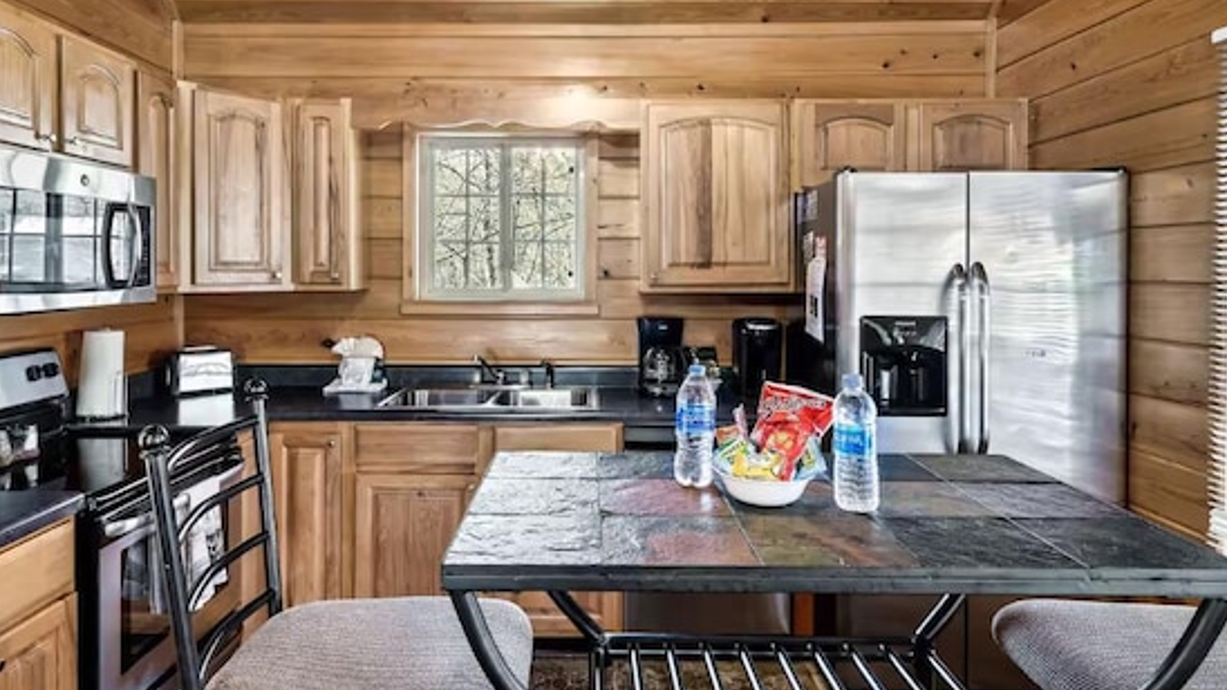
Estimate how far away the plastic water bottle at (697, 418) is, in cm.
160.0
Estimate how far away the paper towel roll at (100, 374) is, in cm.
259.0
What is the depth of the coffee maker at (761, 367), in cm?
323.8
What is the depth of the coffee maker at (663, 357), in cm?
333.4
